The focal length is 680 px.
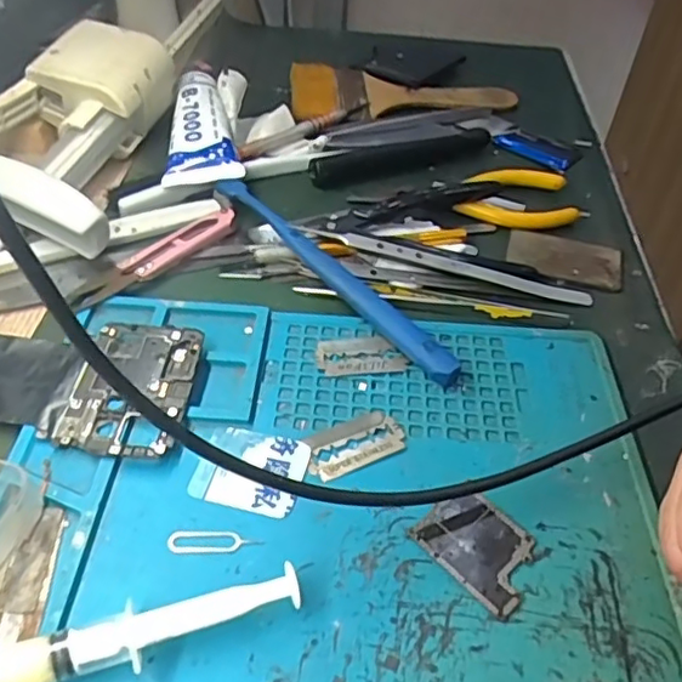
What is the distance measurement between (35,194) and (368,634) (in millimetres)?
252

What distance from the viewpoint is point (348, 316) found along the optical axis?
1.072ft

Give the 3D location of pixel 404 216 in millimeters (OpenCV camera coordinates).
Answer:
(36, -70, 385)

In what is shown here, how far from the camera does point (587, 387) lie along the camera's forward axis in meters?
0.302

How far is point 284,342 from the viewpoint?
31.5cm

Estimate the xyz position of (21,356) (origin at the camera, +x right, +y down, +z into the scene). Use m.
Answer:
(-0.138, 0.007, 0.294)

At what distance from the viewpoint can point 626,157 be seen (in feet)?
3.891

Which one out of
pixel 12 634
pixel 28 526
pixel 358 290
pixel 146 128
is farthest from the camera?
pixel 146 128

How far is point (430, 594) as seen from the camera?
0.764 feet

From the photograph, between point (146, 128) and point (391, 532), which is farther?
point (146, 128)

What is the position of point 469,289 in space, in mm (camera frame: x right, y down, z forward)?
(65, -26, 345)

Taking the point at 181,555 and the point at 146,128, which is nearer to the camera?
the point at 181,555

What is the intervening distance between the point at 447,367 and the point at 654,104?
93.7 centimetres

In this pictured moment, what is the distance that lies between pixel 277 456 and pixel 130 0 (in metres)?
0.413

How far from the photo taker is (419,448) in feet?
0.901

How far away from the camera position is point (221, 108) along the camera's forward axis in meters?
0.423

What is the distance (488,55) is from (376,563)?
455 mm

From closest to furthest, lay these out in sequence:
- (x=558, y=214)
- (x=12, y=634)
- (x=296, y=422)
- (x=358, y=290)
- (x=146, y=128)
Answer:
(x=12, y=634)
(x=296, y=422)
(x=358, y=290)
(x=558, y=214)
(x=146, y=128)

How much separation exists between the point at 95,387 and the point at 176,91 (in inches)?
9.29

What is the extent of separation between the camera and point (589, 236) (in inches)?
15.10

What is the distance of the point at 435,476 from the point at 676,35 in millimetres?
888

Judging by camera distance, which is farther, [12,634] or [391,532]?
[391,532]

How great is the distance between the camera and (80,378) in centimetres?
28.5
